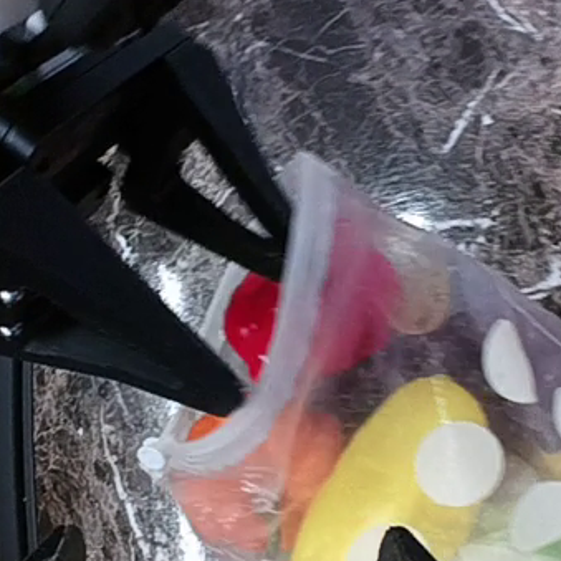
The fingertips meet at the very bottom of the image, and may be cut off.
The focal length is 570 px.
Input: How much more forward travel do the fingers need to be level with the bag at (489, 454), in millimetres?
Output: ~64 mm
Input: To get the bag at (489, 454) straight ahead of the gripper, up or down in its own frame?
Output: down
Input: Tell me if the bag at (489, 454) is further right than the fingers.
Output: yep
